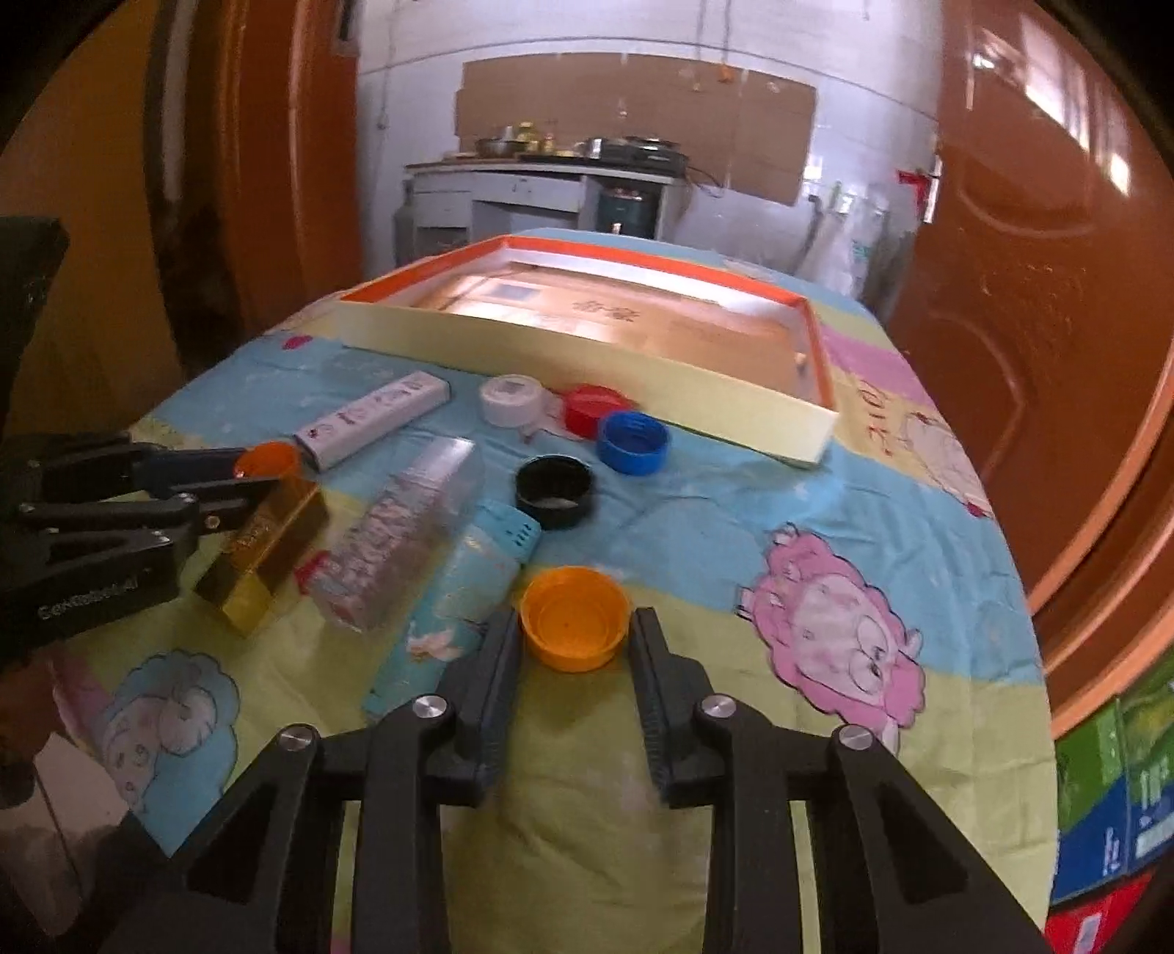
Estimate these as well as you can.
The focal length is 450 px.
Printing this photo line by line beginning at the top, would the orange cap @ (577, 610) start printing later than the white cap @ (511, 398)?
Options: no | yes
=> yes
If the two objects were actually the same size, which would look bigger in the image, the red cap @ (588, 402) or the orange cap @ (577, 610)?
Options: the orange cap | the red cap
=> the orange cap
